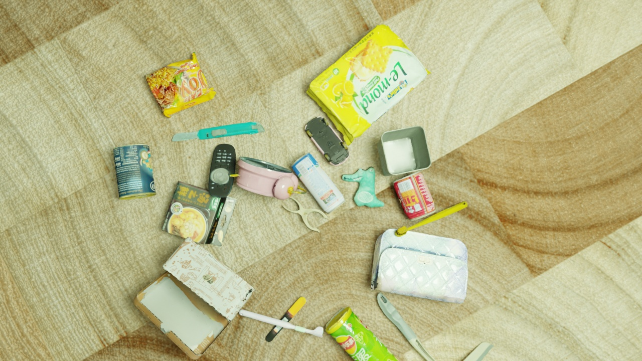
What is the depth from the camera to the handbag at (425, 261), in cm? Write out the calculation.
Edge pixels: (372, 259), (467, 274)
Physical size across the line of sight: about 20.3 cm
Size in the image = sqrt((467 - 372)^2 + (274 - 259)^2) = 96 px
Focal length: about 460 px
Depth = focal length * physical size / size in the image = 460 * 20.3 / 96 = 97.3 cm
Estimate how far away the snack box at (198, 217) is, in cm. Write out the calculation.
Edge pixels: (168, 206), (228, 225)
Physical size across the line of sight: about 13.6 cm
Size in the image = sqrt((228 - 168)^2 + (225 - 206)^2) = 63 px
Depth = focal length * physical size / size in the image = 460 * 13.6 / 63 = 99.3 cm
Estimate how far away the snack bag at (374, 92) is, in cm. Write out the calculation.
Edge pixels: (326, 115), (407, 47)
Physical size across the line of sight: about 23.2 cm
Size in the image = sqrt((407 - 326)^2 + (115 - 47)^2) = 106 px
Depth = focal length * physical size / size in the image = 460 * 23.2 / 106 = 100.7 cm
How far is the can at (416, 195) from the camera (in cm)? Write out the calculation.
Edge pixels: (406, 176), (423, 217)
Physical size across the line of sight: about 9.5 cm
Size in the image = sqrt((423 - 406)^2 + (217 - 176)^2) = 44 px
Depth = focal length * physical size / size in the image = 460 * 9.5 / 44 = 99.3 cm
